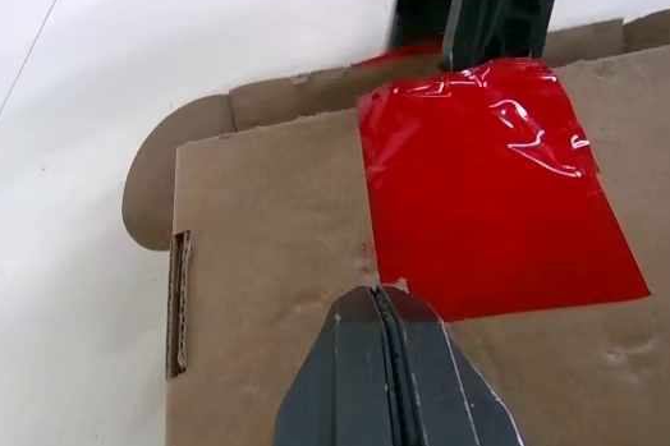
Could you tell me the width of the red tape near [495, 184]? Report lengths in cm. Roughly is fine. 5 cm
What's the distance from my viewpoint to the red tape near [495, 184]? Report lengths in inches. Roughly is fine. 4 in
